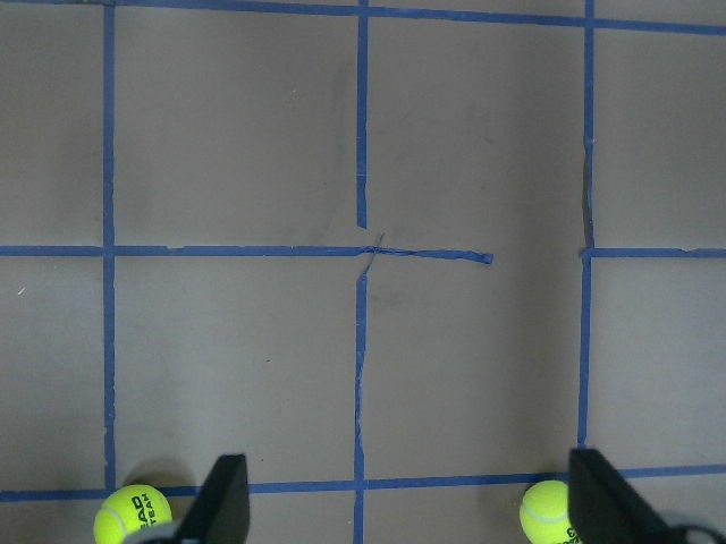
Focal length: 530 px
- distance camera to the table at 408,516 (cm): 54.4
- distance camera to the point at 489,274 (cm): 54.4
- distance camera to the point at 683,162 (cm): 56.0
- distance camera to the point at 49,427 (cm): 50.6
- distance camera to the point at 572,158 (cm): 54.8
- distance camera to the point at 3,212 (cm): 49.5
- true distance the table at 408,516 to the point at 683,162 (cm): 47.3
- the point at 407,347 depth value (cm): 53.8
